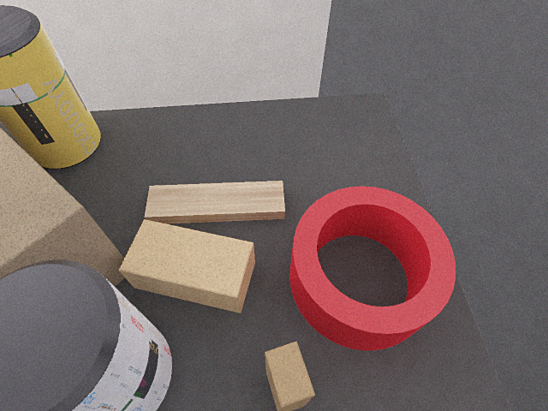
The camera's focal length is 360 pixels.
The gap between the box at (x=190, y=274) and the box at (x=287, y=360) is 2 inches.
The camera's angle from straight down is 33 deg.
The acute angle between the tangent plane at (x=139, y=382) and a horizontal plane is 90 deg.
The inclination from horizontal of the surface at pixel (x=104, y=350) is 43 deg.
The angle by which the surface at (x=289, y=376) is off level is 0 deg.
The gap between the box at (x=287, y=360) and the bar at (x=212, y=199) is 5 inches.
